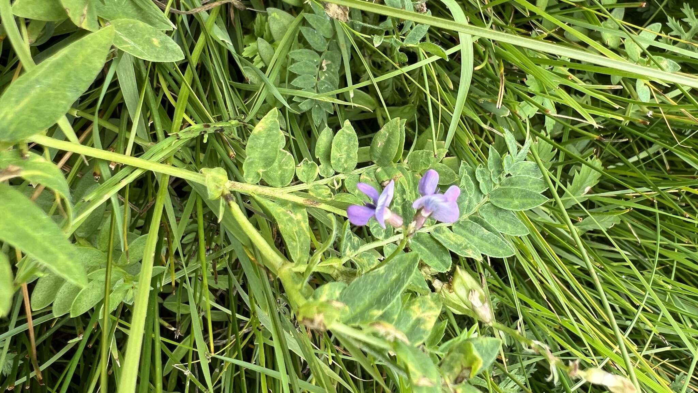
Q: I'm wondering how far the green stem at pixel (119, 159) is from the flower cluster at pixel (421, 204). (Unit: centimetres) Answer in a sentence.
A: From the flower cluster at pixel (421, 204) to the green stem at pixel (119, 159) it is 8.8 centimeters.
Q: Estimate depth: the flower cluster. (Unit: centimetres) Answer in a sentence.
A: The flower cluster lies at roughly 14.4 centimeters from the camera.
Q: Is the purple flower at pixel (435, 201) less than 10 centimeters from the camera? Write 1 for yes and 0 for no.
A: 0
Q: Report the depth value at the green stem at pixel (119, 159). (Unit: centimetres) Answer in a sentence.
A: Along the camera's viewing axis, the green stem at pixel (119, 159) is 15.2 centimeters out.
Q: How far does the flower petal at pixel (384, 203) sit from the surface at (67, 76) in centimetres? Answer in a sentence.
A: Measured in 3D, the distance from the surface at (67, 76) to the flower petal at pixel (384, 203) is 8.5 centimeters.
Q: How far away from the viewer does the flower petal at pixel (384, 203) sit in centimetres? Answer in a sentence.
A: By my estimate, the flower petal at pixel (384, 203) is 14.0 centimeters from the camera.
Q: what depth is the green leaflet at pixel (377, 289) at
(Unit: centimetres) Answer in a sentence.
A: The green leaflet at pixel (377, 289) appears at a camera distance of 12.6 centimeters.
